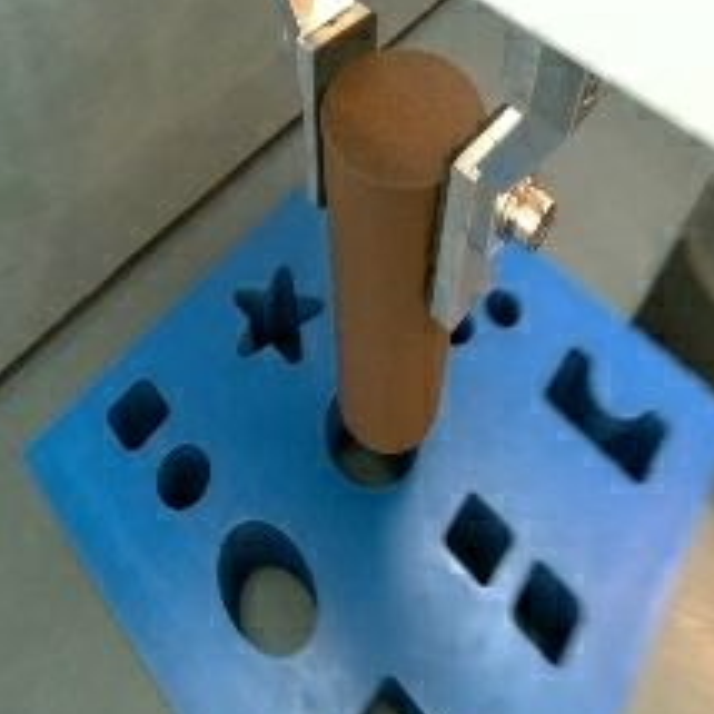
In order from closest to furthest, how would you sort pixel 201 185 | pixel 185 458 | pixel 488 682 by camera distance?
pixel 488 682, pixel 185 458, pixel 201 185

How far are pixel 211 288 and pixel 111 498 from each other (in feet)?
0.294

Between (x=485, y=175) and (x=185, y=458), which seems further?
(x=185, y=458)

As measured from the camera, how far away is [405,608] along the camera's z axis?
203 millimetres

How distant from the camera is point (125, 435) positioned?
24.5cm

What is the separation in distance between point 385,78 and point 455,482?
136 mm

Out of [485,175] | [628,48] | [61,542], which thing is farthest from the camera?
[61,542]

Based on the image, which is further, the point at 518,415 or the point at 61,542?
the point at 61,542

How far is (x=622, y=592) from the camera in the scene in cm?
20.6

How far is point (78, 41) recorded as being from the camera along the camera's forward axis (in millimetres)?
298

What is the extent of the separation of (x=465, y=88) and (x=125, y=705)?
0.234 m

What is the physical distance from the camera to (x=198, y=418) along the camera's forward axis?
0.773ft

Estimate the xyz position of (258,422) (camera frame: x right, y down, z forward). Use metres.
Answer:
(-0.044, 0.022, 0.235)

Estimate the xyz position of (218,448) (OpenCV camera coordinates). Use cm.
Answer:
(-6.0, 3.0, 22.9)

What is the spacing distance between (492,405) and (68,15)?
0.286m

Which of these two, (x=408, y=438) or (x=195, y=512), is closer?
(x=408, y=438)

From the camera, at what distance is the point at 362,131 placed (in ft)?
0.407

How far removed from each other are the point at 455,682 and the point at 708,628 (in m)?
0.147

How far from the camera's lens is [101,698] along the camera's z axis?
0.764 ft

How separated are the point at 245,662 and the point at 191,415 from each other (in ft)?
0.275

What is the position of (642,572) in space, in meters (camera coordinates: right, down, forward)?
(0.115, 0.065, 0.209)

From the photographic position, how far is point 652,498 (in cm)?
22.3

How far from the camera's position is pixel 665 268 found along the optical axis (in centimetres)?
27.2
